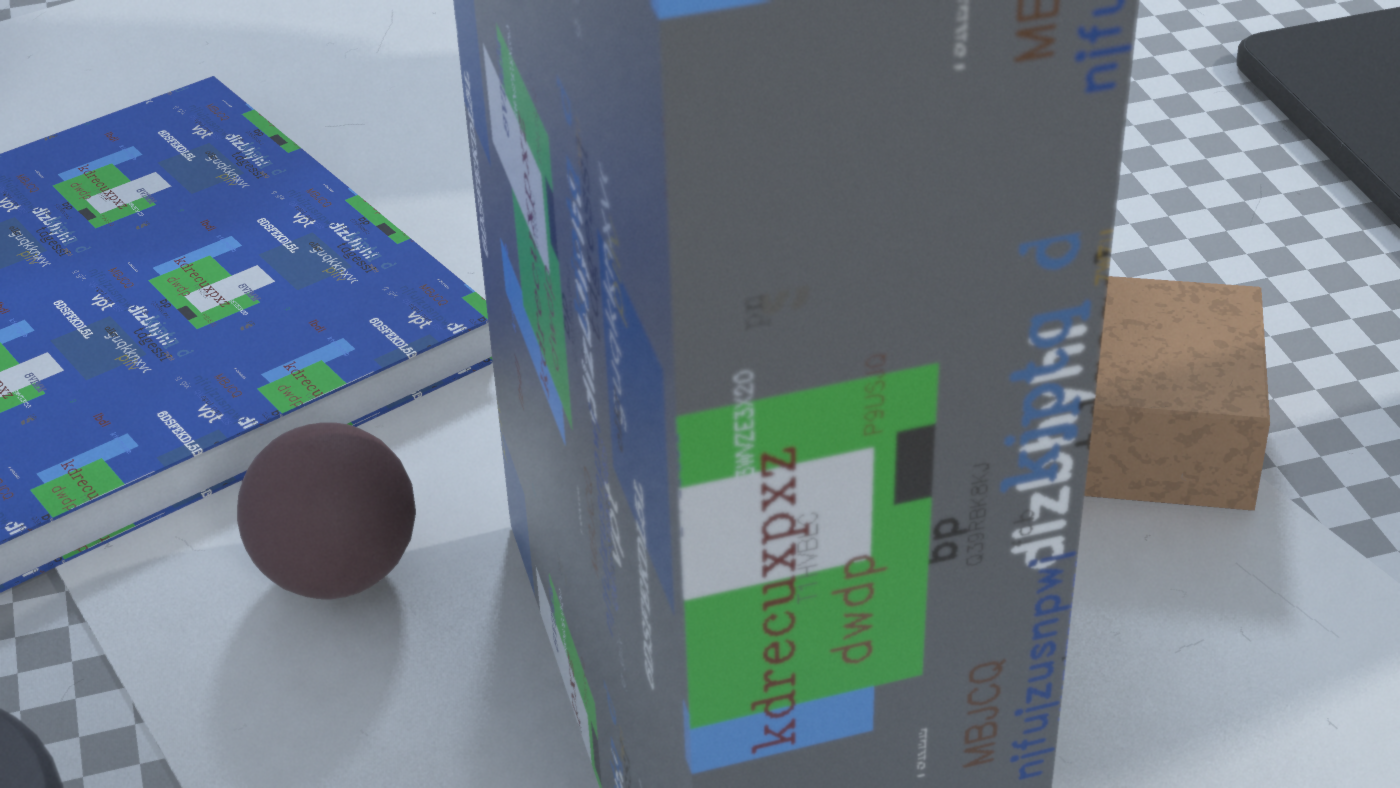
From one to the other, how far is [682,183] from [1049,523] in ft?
0.296

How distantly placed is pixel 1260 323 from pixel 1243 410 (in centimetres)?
3.5

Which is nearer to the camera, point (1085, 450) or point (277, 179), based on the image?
point (1085, 450)

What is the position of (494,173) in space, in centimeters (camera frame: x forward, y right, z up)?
(41.7, -4.0, 4.3)

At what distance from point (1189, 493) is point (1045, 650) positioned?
0.589 feet

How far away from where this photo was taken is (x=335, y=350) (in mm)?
545

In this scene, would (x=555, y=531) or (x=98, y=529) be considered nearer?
(x=555, y=531)

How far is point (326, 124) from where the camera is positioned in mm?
658

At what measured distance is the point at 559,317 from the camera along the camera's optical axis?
37.3cm

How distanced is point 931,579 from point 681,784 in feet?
0.183

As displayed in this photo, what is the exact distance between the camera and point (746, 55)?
25.9 centimetres

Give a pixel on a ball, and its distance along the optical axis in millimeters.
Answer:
[326,510], 468 millimeters

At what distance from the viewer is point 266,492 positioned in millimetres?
471

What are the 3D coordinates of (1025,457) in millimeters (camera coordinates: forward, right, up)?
(313, 47, -9)

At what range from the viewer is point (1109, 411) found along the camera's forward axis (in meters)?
0.497

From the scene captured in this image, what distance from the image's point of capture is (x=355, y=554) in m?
0.472

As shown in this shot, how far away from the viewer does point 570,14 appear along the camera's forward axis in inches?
12.06
